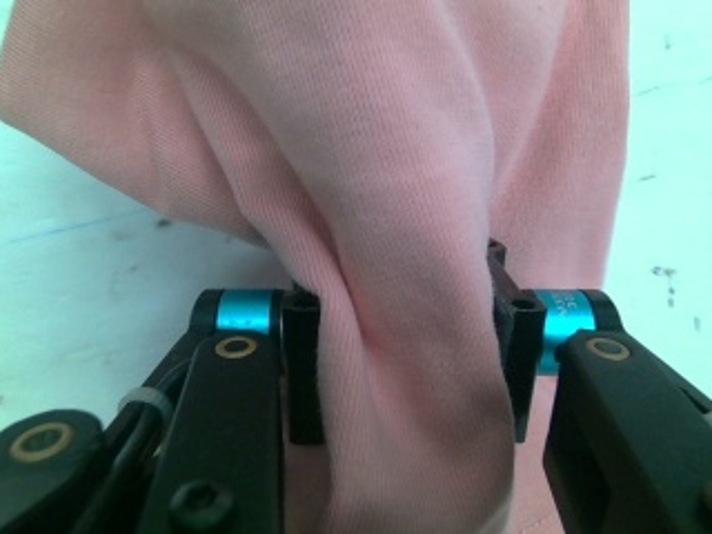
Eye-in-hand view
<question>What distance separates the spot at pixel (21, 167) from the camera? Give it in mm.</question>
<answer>126 mm</answer>
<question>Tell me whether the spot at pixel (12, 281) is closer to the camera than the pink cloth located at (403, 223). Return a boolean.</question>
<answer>false</answer>
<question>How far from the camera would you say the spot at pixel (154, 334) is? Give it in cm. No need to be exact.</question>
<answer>14 cm</answer>
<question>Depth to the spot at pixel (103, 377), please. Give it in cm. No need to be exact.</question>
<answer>14 cm</answer>
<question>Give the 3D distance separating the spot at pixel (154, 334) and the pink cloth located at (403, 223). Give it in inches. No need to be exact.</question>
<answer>4 in</answer>
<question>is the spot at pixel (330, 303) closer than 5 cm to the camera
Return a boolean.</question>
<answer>false</answer>
